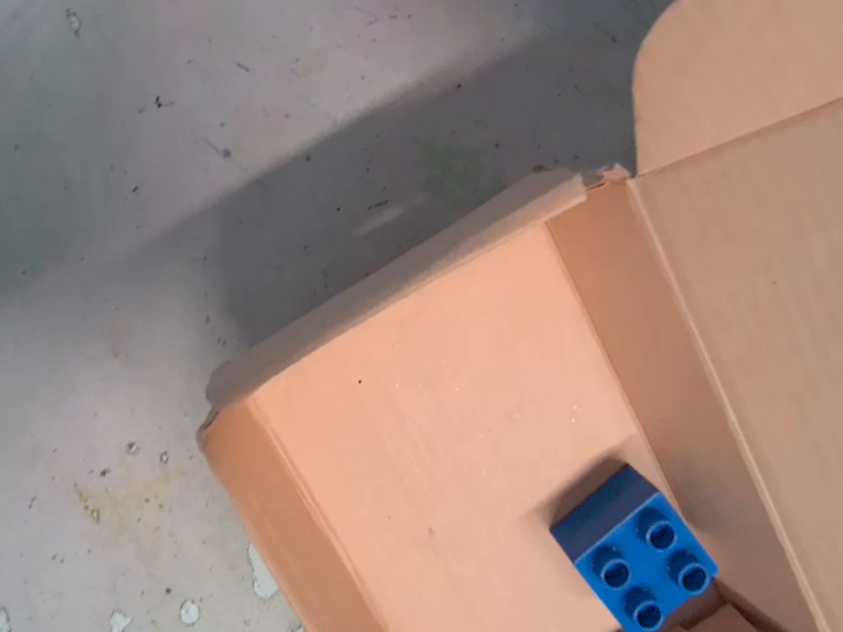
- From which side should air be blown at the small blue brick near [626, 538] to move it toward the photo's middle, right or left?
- Right
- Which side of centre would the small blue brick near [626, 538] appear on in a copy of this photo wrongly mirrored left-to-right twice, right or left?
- Right
